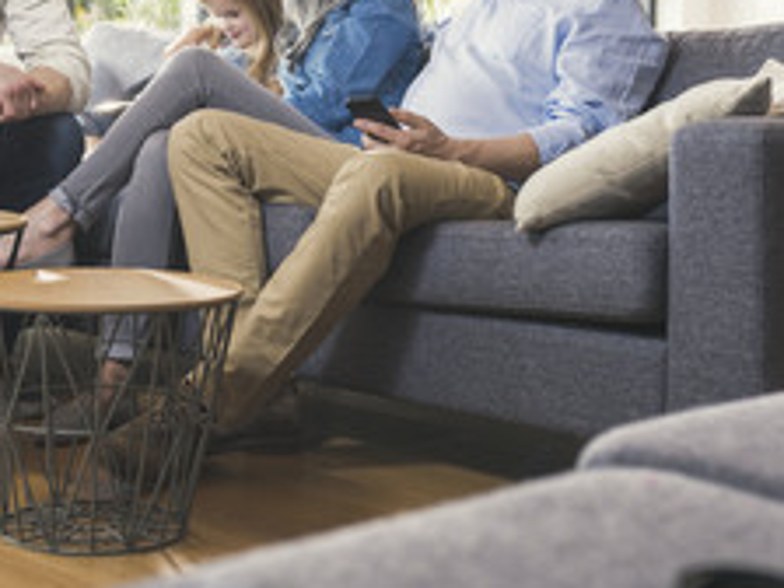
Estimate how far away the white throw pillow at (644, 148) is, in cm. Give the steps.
Opposite edges: (514, 223), (771, 99)
True size ≈ 42.5 cm
Apparent size = √((771 − 514)² + (223 − 99)²) = 285 px
Focal length ≈ 1530 px
Depth = focal length × true size / apparent size = 1530 × 42.5 / 285 = 228.2 cm
